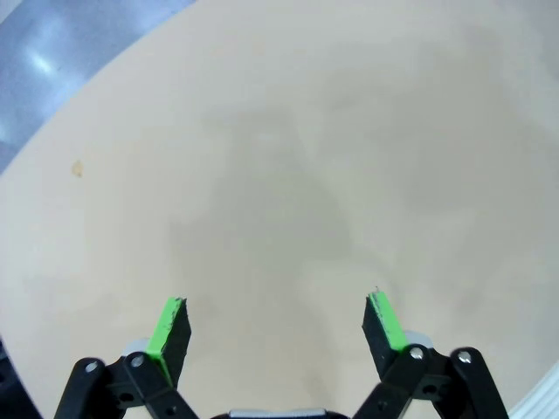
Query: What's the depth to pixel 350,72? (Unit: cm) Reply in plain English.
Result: 28.3 centimeters.
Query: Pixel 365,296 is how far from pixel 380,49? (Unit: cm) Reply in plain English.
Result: 24.4 centimeters or so.
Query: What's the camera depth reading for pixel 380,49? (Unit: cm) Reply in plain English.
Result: Maybe 28.4 centimeters.
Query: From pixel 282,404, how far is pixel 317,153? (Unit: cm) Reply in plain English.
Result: They're about 23.0 centimeters apart.
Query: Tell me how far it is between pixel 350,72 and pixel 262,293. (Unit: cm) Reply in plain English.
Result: Straight line: 22.4 centimeters.
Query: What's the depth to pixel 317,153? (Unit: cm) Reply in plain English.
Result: Maybe 27.6 centimeters.
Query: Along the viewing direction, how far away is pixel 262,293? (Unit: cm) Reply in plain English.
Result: Depth: 26.6 centimeters.
